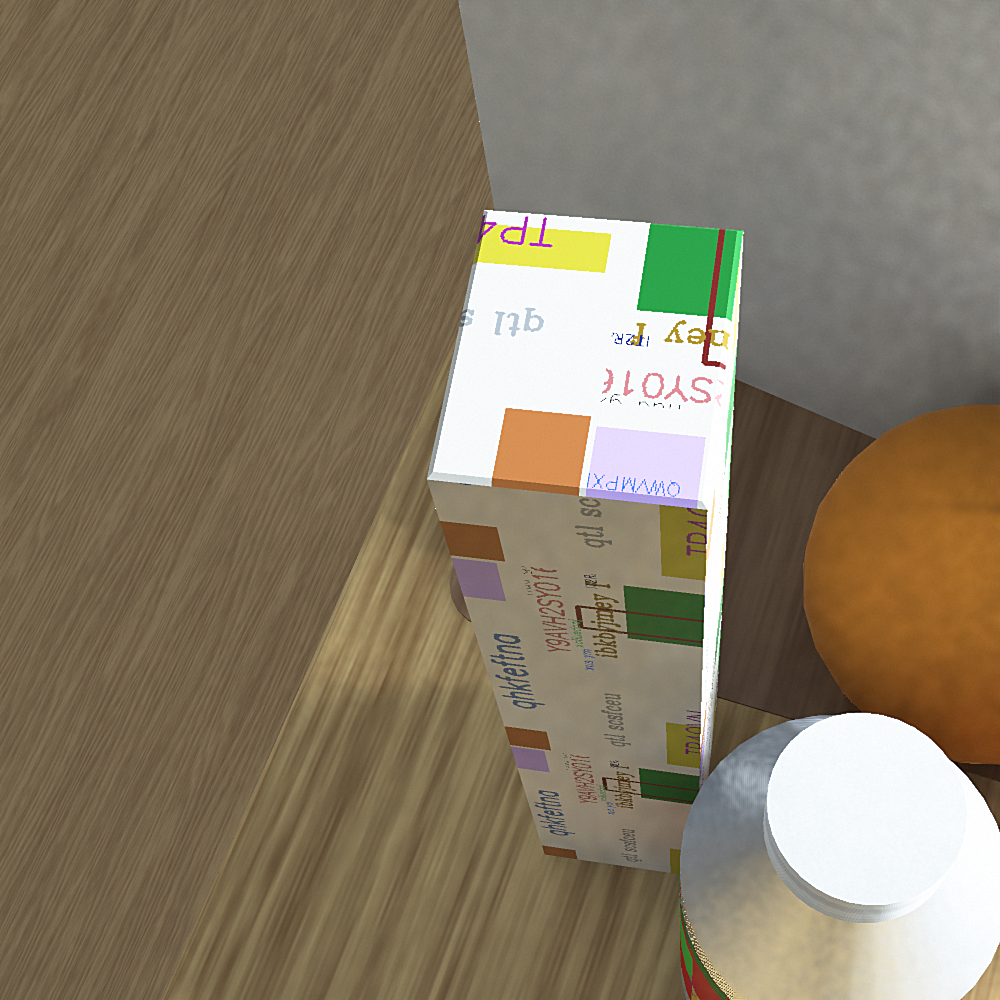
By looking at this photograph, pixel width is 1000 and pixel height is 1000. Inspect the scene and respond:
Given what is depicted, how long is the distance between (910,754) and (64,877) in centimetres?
92.3

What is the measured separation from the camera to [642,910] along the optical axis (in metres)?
0.372

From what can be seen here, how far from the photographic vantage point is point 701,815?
0.283 metres

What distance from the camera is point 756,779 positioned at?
0.273 m

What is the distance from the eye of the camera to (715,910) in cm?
27.2

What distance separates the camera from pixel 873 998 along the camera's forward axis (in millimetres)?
262

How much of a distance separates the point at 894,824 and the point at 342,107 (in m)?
1.181

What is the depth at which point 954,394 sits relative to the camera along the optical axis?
0.382 metres

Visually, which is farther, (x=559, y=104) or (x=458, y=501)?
(x=559, y=104)

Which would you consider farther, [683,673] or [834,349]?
[834,349]

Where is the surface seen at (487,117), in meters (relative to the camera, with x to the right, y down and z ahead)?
(-0.003, -0.093, 0.388)

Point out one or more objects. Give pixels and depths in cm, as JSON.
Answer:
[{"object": "bottle", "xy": [838, 868], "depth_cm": 24.0}]

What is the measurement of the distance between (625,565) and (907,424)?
158mm

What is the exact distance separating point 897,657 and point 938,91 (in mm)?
114

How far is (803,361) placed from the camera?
40.6cm

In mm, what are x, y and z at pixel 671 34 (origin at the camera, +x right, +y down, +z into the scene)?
(35, -95, 326)

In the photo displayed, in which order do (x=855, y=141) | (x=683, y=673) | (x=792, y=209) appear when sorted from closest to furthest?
(x=683, y=673)
(x=855, y=141)
(x=792, y=209)

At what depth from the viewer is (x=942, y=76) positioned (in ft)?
0.972
